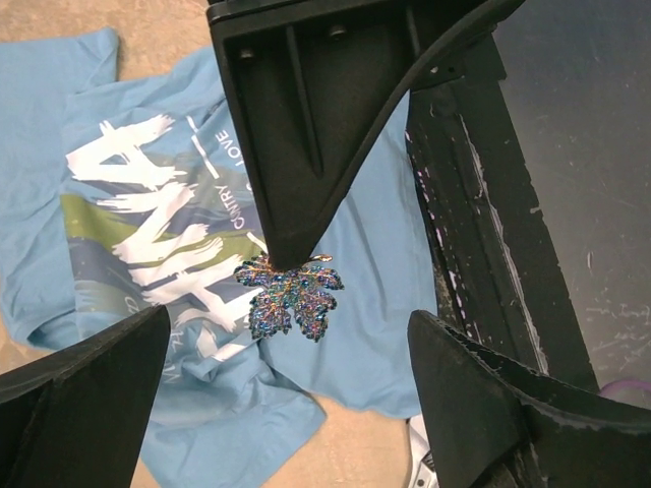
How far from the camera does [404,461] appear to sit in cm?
43.6

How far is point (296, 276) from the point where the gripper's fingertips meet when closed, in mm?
20

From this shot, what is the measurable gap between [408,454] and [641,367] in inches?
9.84

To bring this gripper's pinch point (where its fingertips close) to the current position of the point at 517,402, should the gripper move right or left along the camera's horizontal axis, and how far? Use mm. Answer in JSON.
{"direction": "right", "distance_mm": 46}

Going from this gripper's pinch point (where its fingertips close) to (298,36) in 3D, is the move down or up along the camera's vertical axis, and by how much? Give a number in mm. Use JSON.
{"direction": "up", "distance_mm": 90}

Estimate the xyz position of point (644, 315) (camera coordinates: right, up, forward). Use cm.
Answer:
(32.4, -7.3, 45.3)

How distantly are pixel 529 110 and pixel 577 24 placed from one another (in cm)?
11.4

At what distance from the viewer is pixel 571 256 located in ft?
1.504

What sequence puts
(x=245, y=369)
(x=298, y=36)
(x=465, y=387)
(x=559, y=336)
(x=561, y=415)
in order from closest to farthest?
(x=561, y=415), (x=465, y=387), (x=298, y=36), (x=245, y=369), (x=559, y=336)

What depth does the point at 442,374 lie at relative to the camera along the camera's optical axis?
0.113m

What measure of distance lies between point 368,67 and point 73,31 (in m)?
0.479

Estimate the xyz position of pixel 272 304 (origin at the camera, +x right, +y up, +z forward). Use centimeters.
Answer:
(-2.0, -2.2, 16.2)

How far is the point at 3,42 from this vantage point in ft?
1.547

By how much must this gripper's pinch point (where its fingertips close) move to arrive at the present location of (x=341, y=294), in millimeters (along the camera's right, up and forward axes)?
(28, -26, 300)

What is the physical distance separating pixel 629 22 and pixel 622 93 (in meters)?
0.081

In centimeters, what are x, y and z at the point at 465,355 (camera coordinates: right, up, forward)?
(3.2, -2.6, 10.2)

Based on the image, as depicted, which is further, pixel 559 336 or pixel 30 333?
pixel 559 336

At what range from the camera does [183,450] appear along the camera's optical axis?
42.9 centimetres

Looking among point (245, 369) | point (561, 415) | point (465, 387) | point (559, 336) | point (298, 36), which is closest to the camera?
point (561, 415)

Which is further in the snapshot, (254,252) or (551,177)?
(551,177)

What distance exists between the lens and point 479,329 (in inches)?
17.77

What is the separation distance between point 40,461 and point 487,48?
0.529m

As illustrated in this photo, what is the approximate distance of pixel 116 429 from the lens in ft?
0.348

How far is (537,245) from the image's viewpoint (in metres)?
0.459

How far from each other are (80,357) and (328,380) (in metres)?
0.361

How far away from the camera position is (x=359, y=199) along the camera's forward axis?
1.512ft

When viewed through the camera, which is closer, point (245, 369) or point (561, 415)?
point (561, 415)
